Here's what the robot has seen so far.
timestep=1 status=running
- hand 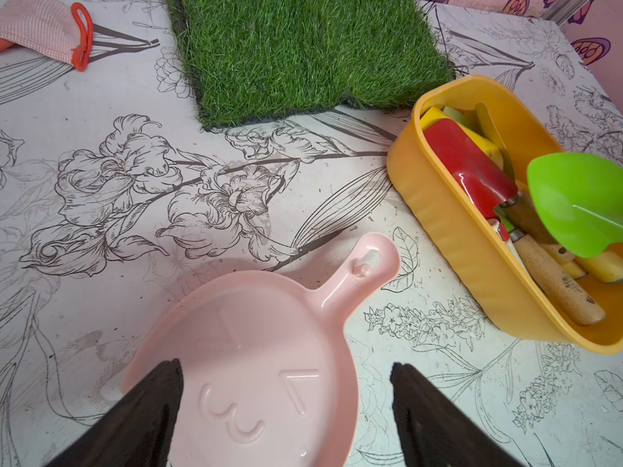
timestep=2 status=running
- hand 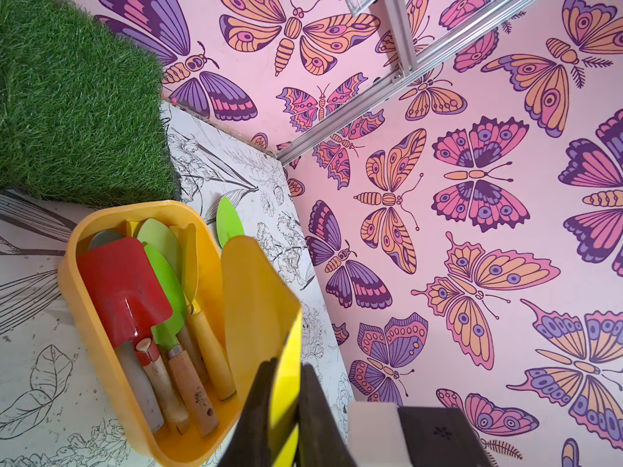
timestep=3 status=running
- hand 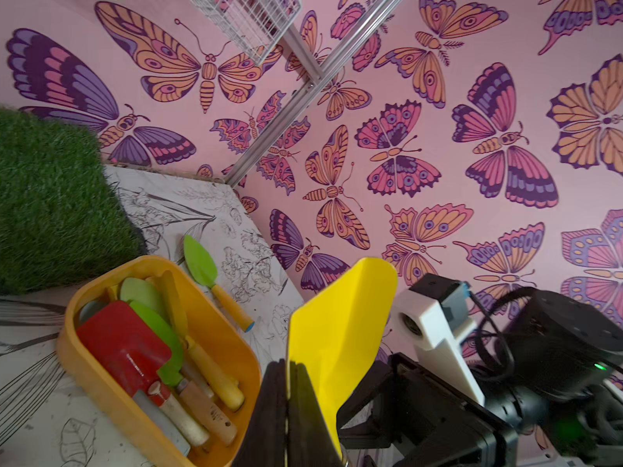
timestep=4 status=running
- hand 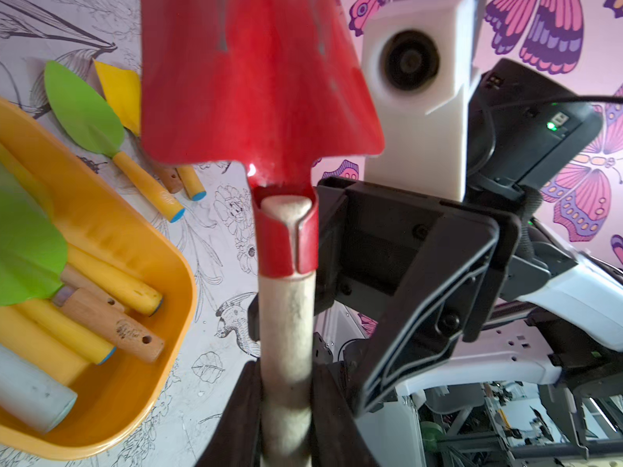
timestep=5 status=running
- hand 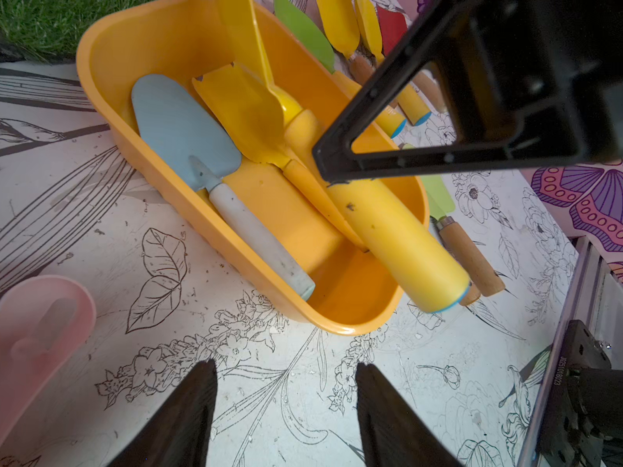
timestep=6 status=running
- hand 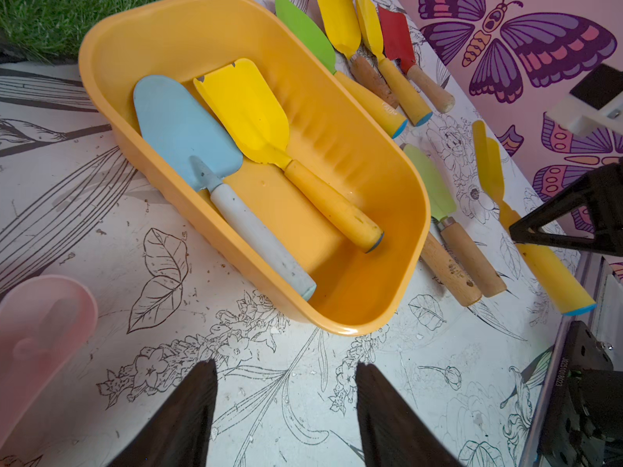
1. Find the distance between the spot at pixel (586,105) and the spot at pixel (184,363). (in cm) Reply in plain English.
The straight-line distance between the spot at pixel (586,105) and the spot at pixel (184,363) is 36.5 centimeters.
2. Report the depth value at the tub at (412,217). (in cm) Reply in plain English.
The tub at (412,217) appears at a camera distance of 22.7 centimeters.
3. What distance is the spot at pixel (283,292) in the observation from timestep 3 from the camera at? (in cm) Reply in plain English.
The scene depth at the spot at pixel (283,292) in the observation from timestep 3 is 67.4 centimeters.
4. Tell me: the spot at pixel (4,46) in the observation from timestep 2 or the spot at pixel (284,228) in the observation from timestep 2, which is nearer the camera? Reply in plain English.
Looking at the spot at pixel (4,46) in the observation from timestep 2 and the spot at pixel (284,228) in the observation from timestep 2, the camera sits closer to the spot at pixel (4,46) in the observation from timestep 2.
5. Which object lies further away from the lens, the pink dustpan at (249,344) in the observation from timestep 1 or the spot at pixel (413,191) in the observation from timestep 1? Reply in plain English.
Of the pair the pink dustpan at (249,344) in the observation from timestep 1 and the spot at pixel (413,191) in the observation from timestep 1, the one farther out is the spot at pixel (413,191) in the observation from timestep 1.
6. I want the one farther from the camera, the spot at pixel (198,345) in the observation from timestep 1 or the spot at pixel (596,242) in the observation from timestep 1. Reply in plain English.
Of the spot at pixel (198,345) in the observation from timestep 1 and the spot at pixel (596,242) in the observation from timestep 1, the one sitting further away is the spot at pixel (596,242) in the observation from timestep 1.
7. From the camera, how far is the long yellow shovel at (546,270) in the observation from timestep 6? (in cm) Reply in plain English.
The long yellow shovel at (546,270) in the observation from timestep 6 sits 26.9 centimeters from the camera.
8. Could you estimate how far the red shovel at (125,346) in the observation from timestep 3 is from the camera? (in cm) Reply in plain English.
Relative to the camera, the red shovel at (125,346) in the observation from timestep 3 sits at a depth of 26.4 centimeters.
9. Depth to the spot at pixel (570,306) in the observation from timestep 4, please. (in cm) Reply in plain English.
The distance from the camera to the spot at pixel (570,306) in the observation from timestep 4 is 24.9 centimeters.
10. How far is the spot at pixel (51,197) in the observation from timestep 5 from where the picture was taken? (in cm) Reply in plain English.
The spot at pixel (51,197) in the observation from timestep 5 is at a depth of 15.5 centimeters.
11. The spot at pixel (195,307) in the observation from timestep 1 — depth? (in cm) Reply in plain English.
From where the picture was taken, the spot at pixel (195,307) in the observation from timestep 1 is about 18.4 centimeters away.
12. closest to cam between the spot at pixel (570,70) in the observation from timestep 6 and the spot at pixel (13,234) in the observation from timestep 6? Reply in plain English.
Of the spot at pixel (570,70) in the observation from timestep 6 and the spot at pixel (13,234) in the observation from timestep 6, the camera is closer to the spot at pixel (13,234) in the observation from timestep 6.
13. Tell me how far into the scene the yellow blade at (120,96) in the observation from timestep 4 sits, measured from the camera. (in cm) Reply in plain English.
The depth of the yellow blade at (120,96) in the observation from timestep 4 is 33.5 centimeters.
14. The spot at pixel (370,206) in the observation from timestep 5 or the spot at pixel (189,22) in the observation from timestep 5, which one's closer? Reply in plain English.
For the spot at pixel (189,22) in the observation from timestep 5 versus the spot at pixel (370,206) in the observation from timestep 5, closer to the camera is the spot at pixel (370,206) in the observation from timestep 5.
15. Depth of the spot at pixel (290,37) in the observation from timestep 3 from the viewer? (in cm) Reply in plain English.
The z-distance from the camera to the spot at pixel (290,37) in the observation from timestep 3 is 54.8 centimeters.
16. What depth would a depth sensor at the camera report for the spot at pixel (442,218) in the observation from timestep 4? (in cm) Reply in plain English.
In camera coordinates, the spot at pixel (442,218) in the observation from timestep 4 has a depth of 11.1 centimeters.
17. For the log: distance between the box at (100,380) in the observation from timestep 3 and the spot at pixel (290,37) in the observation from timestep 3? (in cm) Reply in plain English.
As the crow flies, the box at (100,380) in the observation from timestep 3 to the spot at pixel (290,37) in the observation from timestep 3 is 62.6 centimeters.
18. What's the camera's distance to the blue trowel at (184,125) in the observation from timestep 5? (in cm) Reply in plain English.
The blue trowel at (184,125) in the observation from timestep 5 has a depth from the camera of 18.6 centimeters.
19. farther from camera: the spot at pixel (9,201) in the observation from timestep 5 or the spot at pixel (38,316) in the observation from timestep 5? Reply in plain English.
Of the two, the spot at pixel (9,201) in the observation from timestep 5 and the spot at pixel (38,316) in the observation from timestep 5, the farther is the spot at pixel (9,201) in the observation from timestep 5.
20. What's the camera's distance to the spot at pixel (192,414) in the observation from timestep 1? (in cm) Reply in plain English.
The photo places the spot at pixel (192,414) in the observation from timestep 1 at a depth of 16.7 centimeters.
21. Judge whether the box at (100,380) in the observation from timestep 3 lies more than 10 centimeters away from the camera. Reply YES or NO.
YES
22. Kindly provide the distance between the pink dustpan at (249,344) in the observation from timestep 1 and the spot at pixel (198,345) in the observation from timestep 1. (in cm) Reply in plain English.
A straight line from the pink dustpan at (249,344) in the observation from timestep 1 to the spot at pixel (198,345) in the observation from timestep 1 would be 3.6 centimeters long.
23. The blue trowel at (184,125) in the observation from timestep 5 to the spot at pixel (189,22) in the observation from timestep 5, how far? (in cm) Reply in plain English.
As the crow flies, the blue trowel at (184,125) in the observation from timestep 5 to the spot at pixel (189,22) in the observation from timestep 5 is 7.4 centimeters.
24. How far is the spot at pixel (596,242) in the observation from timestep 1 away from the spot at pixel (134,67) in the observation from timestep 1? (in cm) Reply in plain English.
A straight line from the spot at pixel (596,242) in the observation from timestep 1 to the spot at pixel (134,67) in the observation from timestep 1 would be 42.2 centimeters long.
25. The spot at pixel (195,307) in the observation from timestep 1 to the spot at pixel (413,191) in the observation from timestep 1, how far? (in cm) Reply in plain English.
The spot at pixel (195,307) in the observation from timestep 1 and the spot at pixel (413,191) in the observation from timestep 1 sit about 21.8 centimeters from each other.
